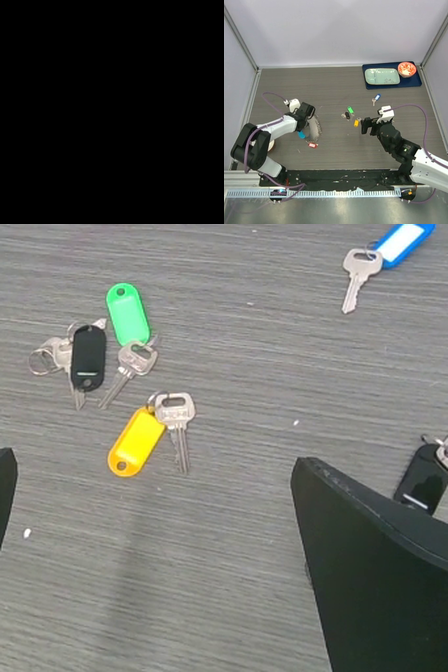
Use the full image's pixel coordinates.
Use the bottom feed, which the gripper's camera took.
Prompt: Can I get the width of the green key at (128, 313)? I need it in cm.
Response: I'd estimate 2.3 cm.

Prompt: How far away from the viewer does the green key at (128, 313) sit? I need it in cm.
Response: About 34.4 cm.

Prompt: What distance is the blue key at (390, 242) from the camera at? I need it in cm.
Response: 34.2 cm or so.

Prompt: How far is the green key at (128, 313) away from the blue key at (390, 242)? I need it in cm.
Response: It comes to 18.2 cm.

